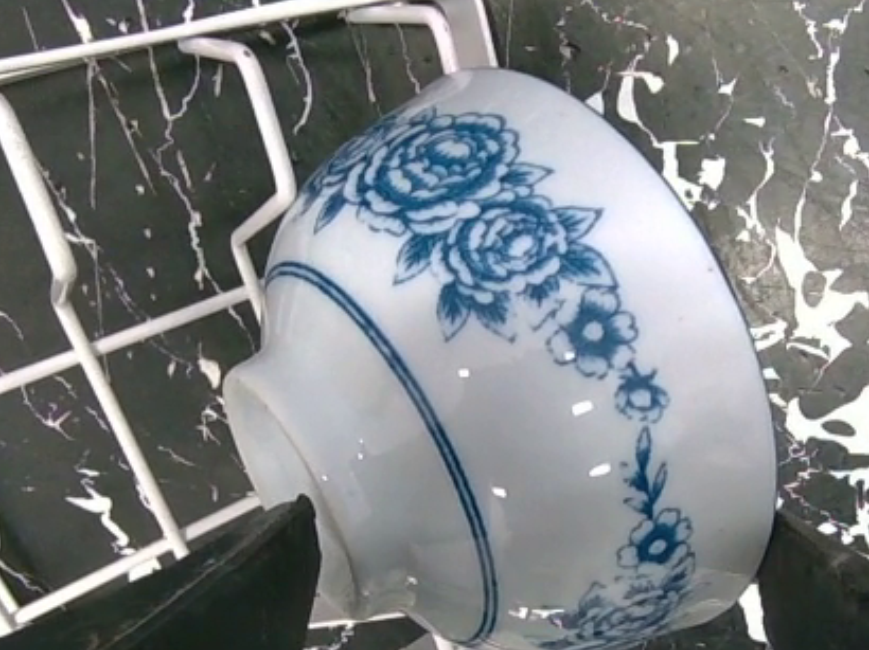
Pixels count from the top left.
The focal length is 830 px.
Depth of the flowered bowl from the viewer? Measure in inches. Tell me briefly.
Roughly 4.4 inches.
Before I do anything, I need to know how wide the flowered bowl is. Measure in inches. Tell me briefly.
Looks like 2.7 inches.
